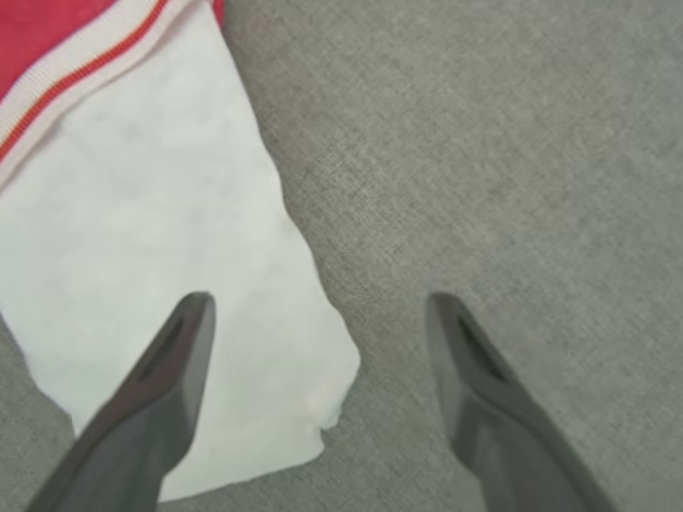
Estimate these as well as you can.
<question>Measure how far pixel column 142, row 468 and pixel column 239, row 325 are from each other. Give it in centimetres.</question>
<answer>about 7.6 cm</answer>
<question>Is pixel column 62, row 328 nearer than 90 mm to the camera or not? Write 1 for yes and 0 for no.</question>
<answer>0</answer>
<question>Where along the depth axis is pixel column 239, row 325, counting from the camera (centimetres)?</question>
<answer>about 14.8 cm</answer>
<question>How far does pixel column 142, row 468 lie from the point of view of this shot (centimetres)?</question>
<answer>about 7.2 cm</answer>
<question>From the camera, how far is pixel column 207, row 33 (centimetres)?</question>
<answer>about 14.1 cm</answer>
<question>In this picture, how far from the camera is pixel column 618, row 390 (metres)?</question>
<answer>about 0.177 m</answer>
